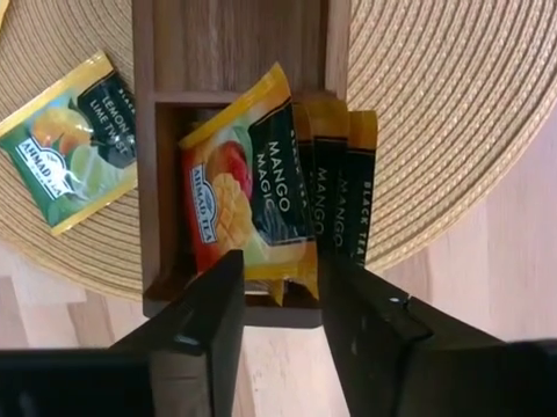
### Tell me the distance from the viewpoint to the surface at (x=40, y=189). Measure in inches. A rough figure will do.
about 7 inches

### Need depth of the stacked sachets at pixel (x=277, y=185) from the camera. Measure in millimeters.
about 119 millimeters

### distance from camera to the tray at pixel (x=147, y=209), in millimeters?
about 140 millimeters

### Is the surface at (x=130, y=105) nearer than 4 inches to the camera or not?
no

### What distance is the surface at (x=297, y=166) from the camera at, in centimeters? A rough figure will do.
about 11 centimeters

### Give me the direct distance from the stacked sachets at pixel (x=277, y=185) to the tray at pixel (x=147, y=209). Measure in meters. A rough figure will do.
about 0.05 meters

